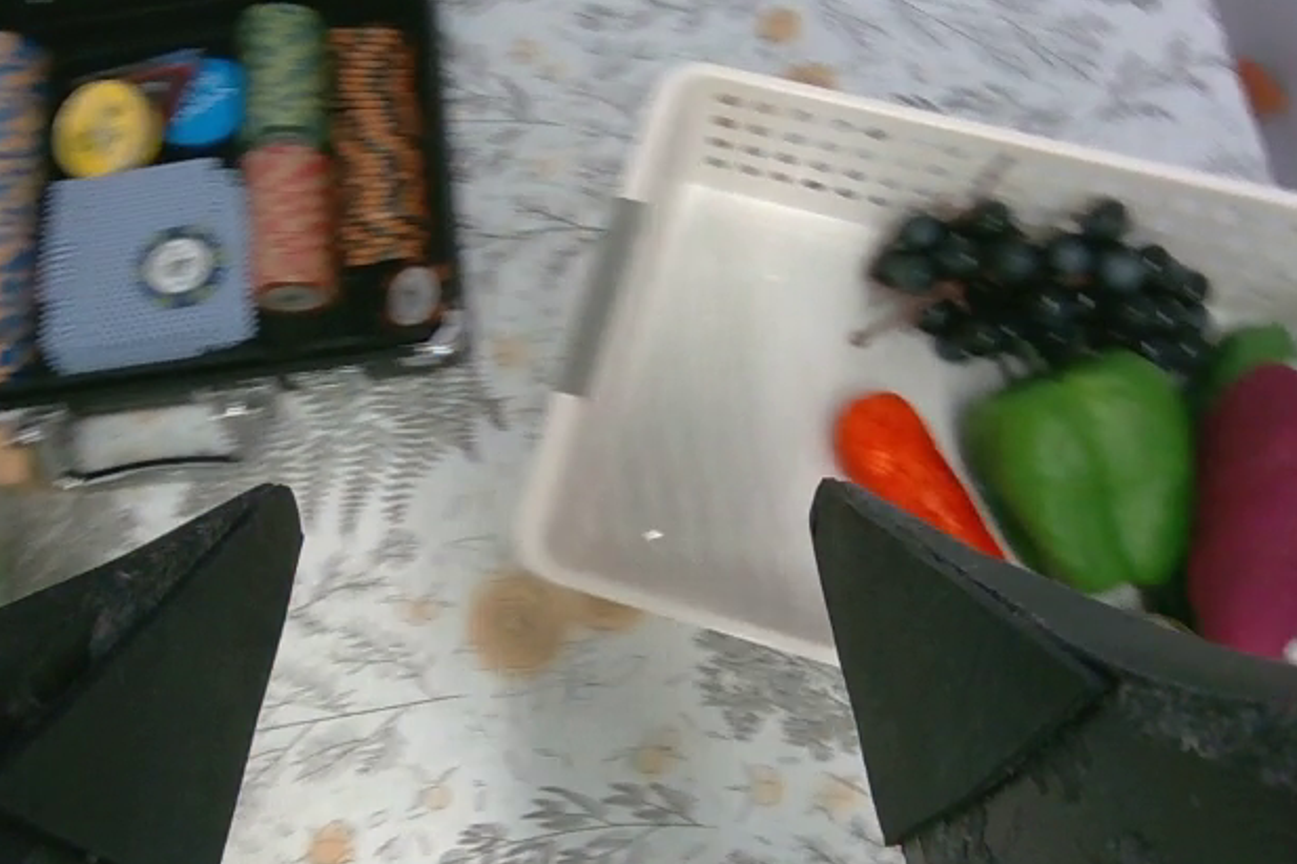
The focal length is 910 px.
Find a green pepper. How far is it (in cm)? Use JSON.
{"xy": [1077, 440], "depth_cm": 33.0}
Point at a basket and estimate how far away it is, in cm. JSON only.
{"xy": [780, 171], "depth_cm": 40.1}
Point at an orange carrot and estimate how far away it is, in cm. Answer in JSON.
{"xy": [886, 450], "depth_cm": 36.3}
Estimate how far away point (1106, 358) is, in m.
0.336
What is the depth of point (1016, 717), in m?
0.084
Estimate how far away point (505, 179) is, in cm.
44.6
